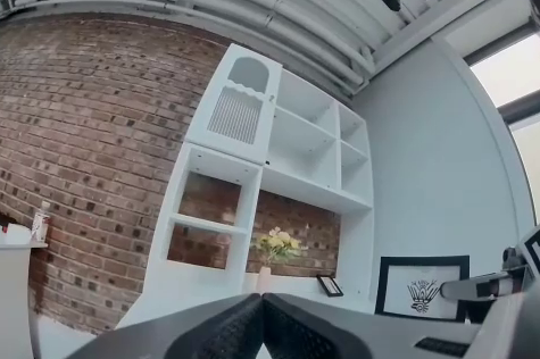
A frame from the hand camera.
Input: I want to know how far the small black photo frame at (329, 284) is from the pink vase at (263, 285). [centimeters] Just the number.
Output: 42.6
